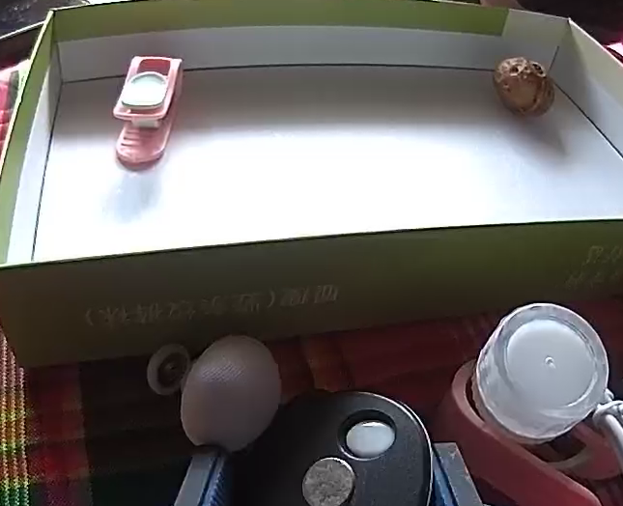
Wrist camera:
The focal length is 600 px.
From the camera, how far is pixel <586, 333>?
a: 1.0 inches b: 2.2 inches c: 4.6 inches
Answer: c
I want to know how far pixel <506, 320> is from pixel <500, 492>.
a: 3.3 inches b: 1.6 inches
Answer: b
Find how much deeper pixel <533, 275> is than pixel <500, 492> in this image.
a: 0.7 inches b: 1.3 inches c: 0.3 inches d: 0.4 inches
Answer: b
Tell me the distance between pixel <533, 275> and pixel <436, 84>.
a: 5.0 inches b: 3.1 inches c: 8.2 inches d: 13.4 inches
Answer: a
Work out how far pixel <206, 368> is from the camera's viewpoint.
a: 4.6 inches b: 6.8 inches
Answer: a
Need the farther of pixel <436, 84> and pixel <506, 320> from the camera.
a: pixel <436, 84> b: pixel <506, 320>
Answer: a
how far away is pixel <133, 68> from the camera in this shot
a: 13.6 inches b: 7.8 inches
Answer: b
